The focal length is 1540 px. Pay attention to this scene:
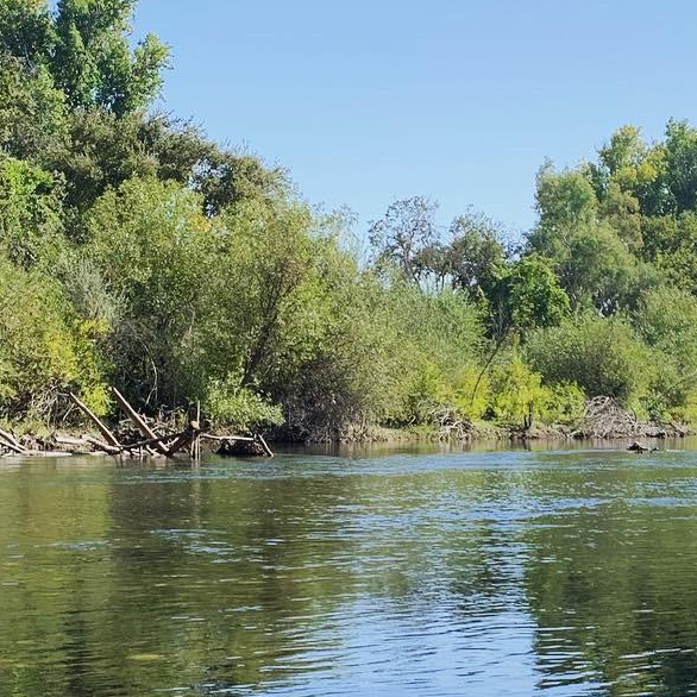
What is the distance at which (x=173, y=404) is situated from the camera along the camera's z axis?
7699 centimetres

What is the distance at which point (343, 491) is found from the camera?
42.6 m

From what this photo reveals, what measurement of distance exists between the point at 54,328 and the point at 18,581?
5144cm

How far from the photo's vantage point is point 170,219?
264 ft

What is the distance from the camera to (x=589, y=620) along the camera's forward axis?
17957 millimetres

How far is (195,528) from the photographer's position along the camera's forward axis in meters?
29.9

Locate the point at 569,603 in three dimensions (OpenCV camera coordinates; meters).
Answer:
(2.84, 3.28, 19.48)

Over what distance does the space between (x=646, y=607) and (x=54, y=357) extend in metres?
54.9

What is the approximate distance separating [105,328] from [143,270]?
4479 mm

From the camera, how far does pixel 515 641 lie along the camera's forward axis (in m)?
16.5

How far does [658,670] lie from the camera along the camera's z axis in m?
14.7

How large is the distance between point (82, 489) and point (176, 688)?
29.1 metres

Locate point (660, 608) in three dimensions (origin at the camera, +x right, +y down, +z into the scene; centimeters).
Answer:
(393, 326, 1898)

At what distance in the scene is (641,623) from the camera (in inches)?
695

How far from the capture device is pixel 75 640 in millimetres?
16087

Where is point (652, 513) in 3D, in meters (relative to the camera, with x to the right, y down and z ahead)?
(6.99, 3.78, 34.99)
